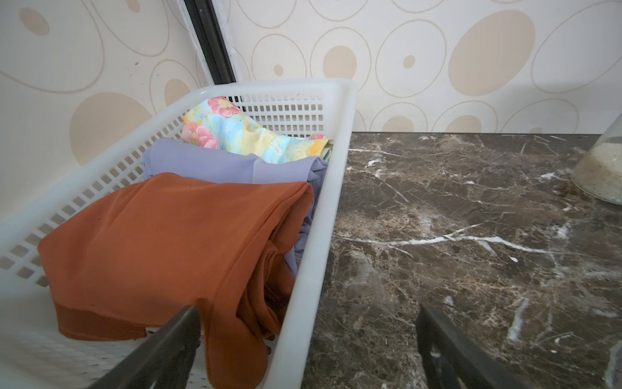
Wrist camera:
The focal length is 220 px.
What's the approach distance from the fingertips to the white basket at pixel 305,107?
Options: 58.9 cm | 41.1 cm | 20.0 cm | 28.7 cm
28.7 cm
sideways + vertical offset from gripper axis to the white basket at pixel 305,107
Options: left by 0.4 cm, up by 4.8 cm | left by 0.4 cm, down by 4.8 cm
left by 0.4 cm, up by 4.8 cm
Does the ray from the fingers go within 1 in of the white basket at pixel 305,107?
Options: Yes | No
No
